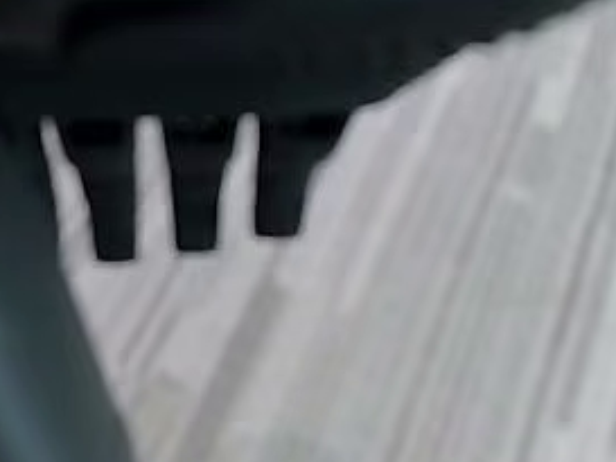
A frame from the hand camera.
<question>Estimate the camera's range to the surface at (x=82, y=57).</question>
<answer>Roughly 61 mm</answer>
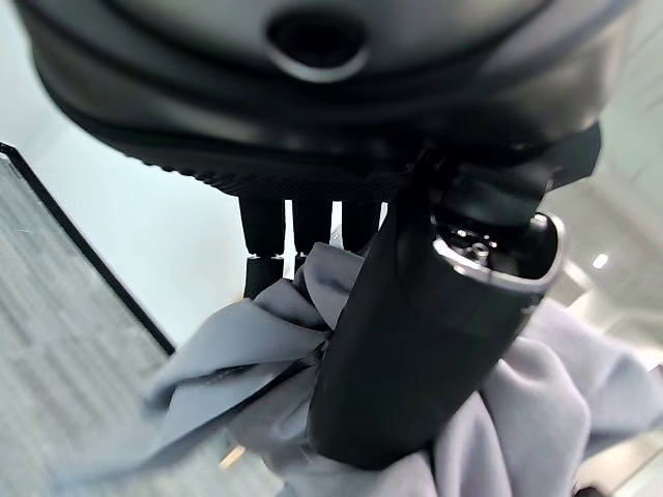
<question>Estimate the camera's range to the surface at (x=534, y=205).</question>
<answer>Roughly 68 mm</answer>
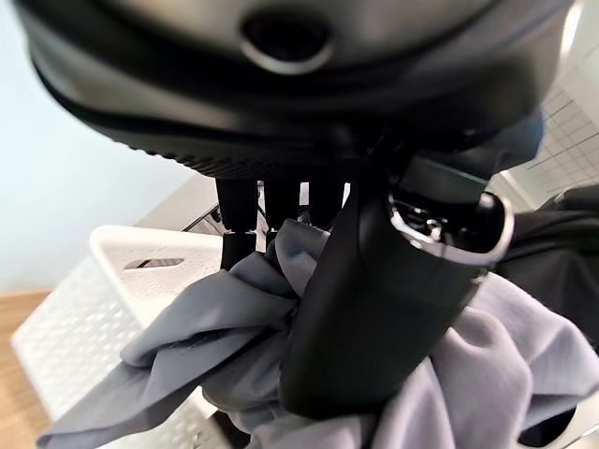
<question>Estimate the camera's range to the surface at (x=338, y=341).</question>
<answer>Roughly 71 mm</answer>
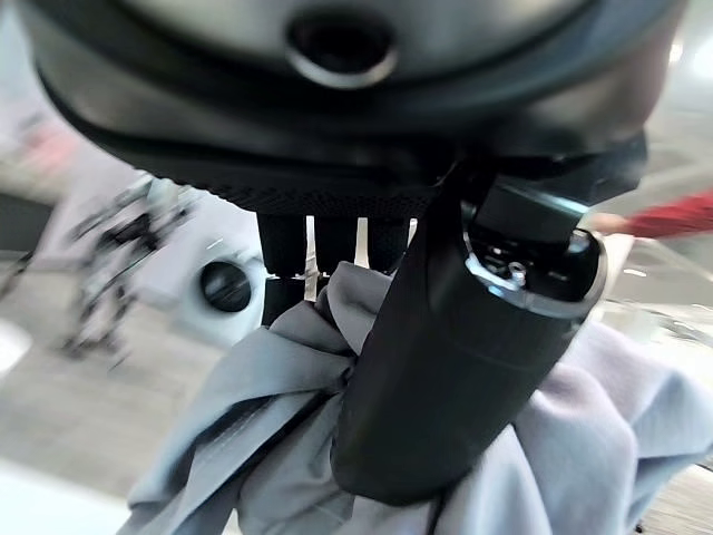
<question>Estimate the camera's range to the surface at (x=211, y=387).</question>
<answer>Roughly 97 mm</answer>
